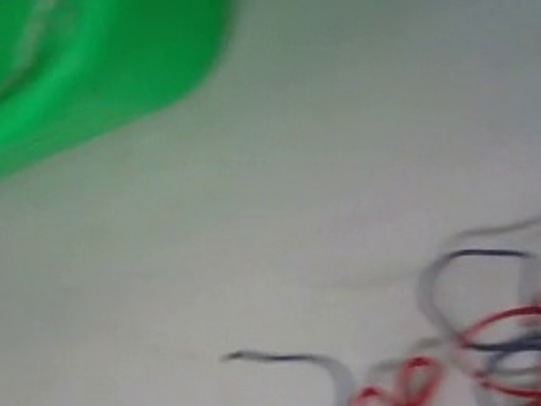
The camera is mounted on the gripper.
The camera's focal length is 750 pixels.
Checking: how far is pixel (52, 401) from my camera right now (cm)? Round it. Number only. 36
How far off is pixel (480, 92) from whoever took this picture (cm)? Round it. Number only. 25
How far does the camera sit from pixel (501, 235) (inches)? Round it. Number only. 10
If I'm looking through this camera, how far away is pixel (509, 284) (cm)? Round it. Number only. 24
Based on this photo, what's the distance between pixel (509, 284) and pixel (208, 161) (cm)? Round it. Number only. 14
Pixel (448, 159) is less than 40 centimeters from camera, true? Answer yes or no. Yes.
